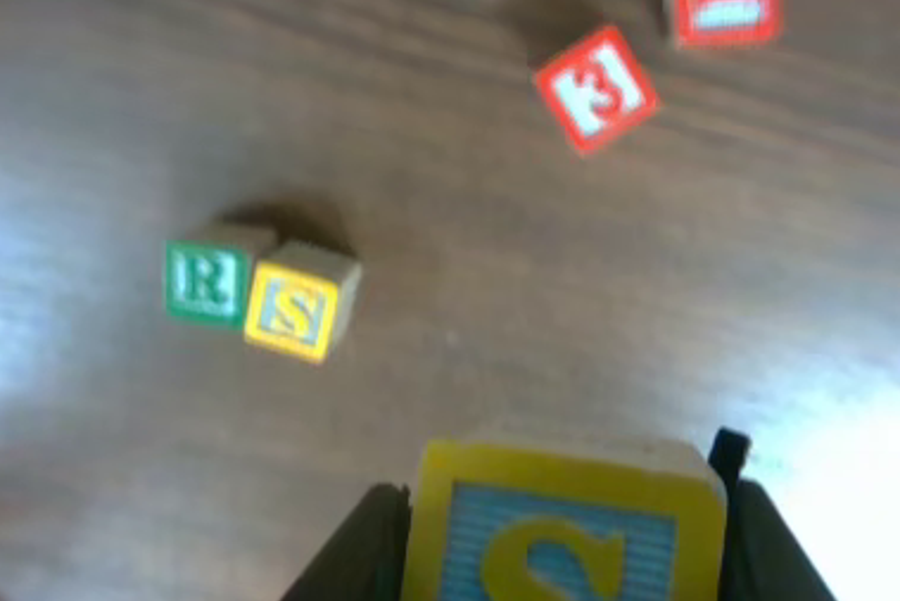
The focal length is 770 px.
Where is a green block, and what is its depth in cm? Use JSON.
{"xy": [207, 260], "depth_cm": 27.6}
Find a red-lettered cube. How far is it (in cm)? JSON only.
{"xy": [592, 81], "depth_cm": 25.0}
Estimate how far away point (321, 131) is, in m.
0.292
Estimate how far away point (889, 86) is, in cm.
27.3
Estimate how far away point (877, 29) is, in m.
0.268
